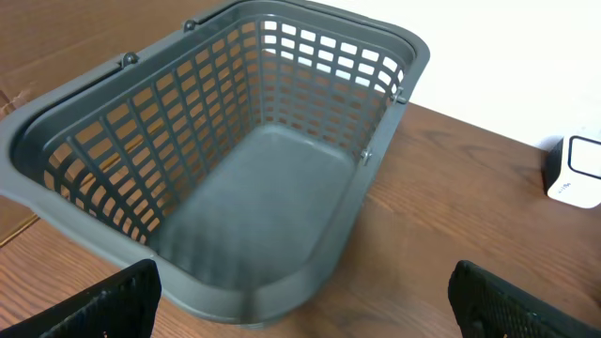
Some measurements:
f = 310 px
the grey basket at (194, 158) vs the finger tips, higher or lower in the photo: Higher.
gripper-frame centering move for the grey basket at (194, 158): Left: 177 mm and down: 131 mm.
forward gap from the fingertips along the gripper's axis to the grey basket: 385 mm.
